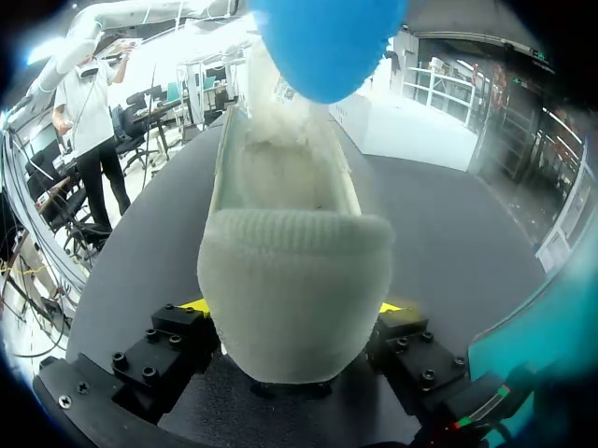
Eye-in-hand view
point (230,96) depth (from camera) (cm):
306
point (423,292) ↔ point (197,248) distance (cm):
21
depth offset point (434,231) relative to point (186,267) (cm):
3
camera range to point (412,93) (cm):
326
